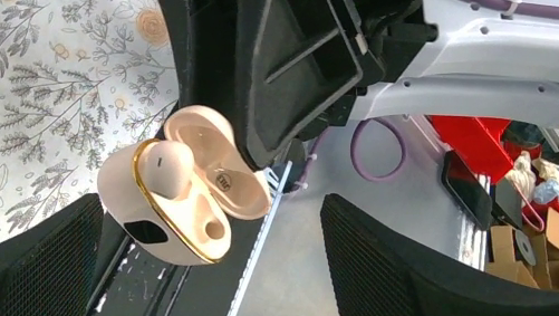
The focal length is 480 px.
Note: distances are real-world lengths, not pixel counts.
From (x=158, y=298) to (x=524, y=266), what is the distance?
303.5 centimetres

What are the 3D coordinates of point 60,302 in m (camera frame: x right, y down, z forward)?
(-0.049, 0.032, 0.104)

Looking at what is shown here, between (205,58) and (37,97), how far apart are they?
0.233m

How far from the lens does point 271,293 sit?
504 millimetres

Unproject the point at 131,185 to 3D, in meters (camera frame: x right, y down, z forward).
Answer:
(-0.049, 0.009, 0.154)

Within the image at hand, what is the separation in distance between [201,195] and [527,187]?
3.459 m

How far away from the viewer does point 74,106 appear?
0.388 meters

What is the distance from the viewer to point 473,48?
34.9 cm

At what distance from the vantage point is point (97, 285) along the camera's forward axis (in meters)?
0.372

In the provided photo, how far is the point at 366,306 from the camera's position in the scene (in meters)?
0.109

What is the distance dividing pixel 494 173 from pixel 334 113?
591 mm

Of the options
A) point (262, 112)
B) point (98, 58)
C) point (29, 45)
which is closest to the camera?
point (262, 112)

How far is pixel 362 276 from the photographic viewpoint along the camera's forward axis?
11.2 cm

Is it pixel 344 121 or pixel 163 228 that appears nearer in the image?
pixel 163 228

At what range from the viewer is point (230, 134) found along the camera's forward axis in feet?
0.551

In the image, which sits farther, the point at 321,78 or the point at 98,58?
the point at 98,58

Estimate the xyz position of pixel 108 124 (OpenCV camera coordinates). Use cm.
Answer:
(-15.1, -3.0, 40.9)

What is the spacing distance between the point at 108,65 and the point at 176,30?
245 mm

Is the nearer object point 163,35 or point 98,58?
point 98,58

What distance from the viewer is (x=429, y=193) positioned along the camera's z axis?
0.798 metres

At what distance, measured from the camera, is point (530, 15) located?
358 mm

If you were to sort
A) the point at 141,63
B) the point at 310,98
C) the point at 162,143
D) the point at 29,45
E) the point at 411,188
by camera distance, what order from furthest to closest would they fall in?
the point at 411,188 → the point at 141,63 → the point at 29,45 → the point at 310,98 → the point at 162,143

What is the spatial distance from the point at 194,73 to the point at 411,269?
0.430 feet
